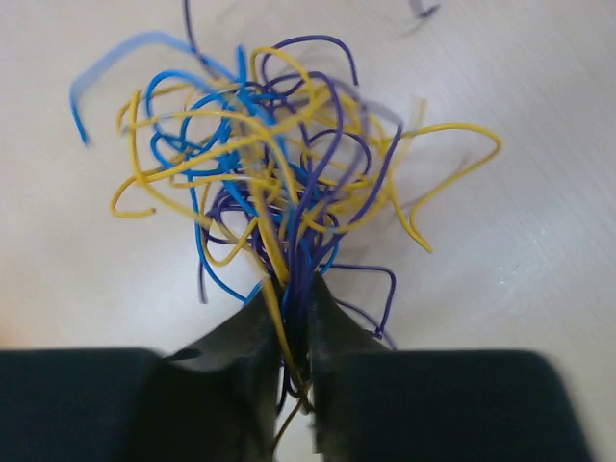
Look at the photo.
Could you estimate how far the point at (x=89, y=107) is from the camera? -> approx. 7.5in
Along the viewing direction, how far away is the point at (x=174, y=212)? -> approx. 7.5in
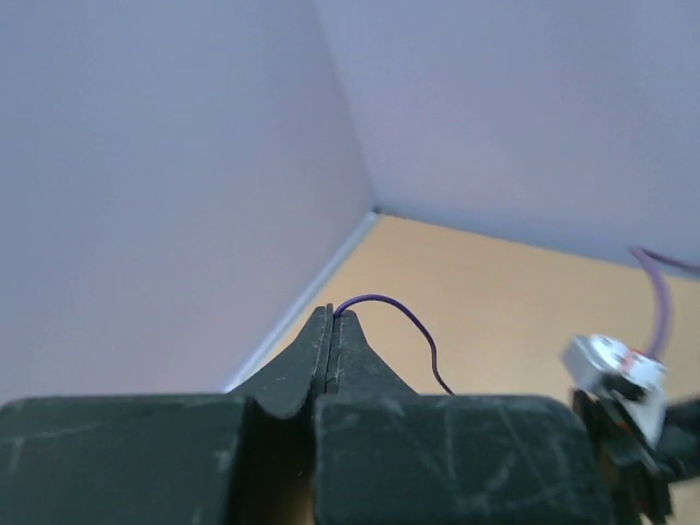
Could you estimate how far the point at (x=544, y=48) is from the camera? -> approx. 24.1in
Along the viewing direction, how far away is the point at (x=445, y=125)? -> approx. 31.6in
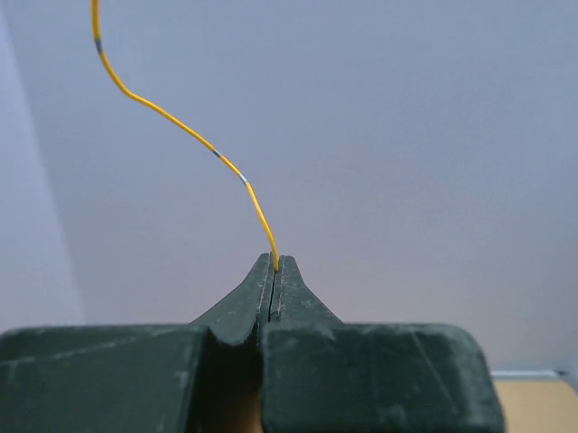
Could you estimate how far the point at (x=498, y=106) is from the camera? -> approx. 23.3in
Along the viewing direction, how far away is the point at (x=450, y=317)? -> approx. 31.6in
